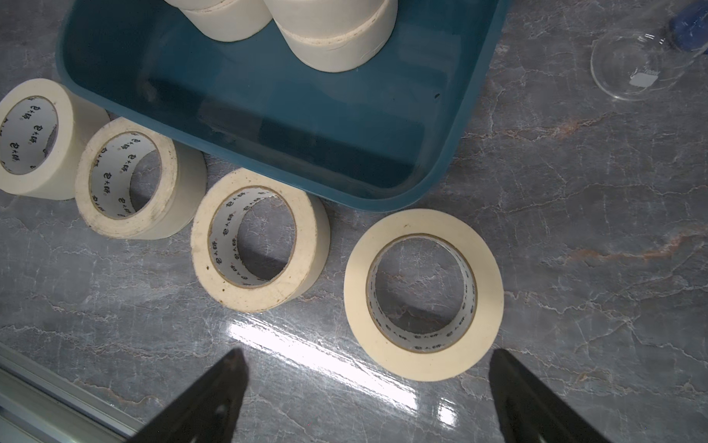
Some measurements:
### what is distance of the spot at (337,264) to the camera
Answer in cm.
24.1 centimeters

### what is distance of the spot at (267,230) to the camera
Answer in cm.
25.9 centimeters

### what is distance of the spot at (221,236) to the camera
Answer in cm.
24.2 centimeters

